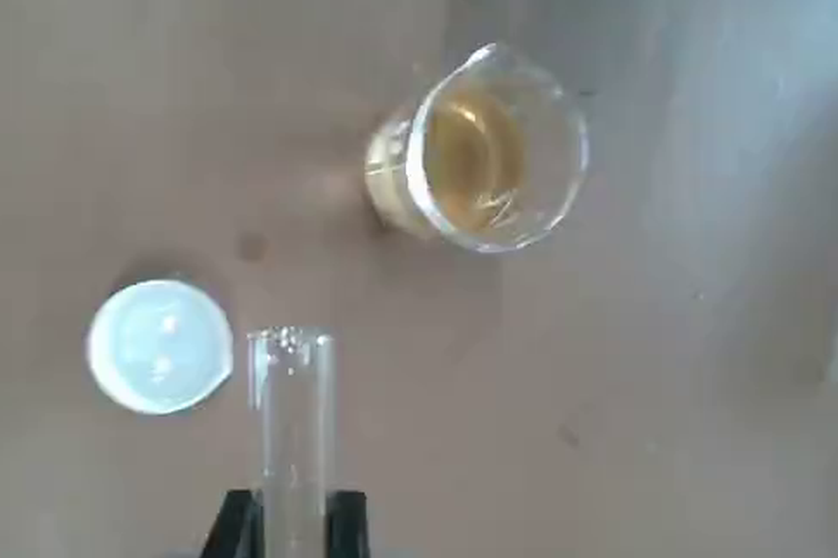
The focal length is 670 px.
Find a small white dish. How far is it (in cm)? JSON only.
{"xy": [161, 346], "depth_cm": 33.3}
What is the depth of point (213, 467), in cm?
36.8
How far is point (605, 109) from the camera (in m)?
0.386
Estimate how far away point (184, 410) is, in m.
0.360
